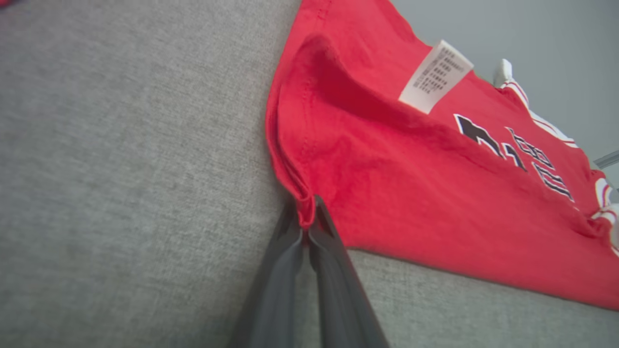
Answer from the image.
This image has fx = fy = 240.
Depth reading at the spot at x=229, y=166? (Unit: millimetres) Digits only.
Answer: 93
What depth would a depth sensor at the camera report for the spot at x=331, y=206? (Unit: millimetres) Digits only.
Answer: 97
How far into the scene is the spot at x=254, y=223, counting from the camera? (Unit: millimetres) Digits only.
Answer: 87
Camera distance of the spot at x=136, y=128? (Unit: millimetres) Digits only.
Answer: 86
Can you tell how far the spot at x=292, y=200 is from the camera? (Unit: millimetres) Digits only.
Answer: 95
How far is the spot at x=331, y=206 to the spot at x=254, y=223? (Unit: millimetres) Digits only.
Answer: 31
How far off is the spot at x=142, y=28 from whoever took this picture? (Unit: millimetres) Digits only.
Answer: 108
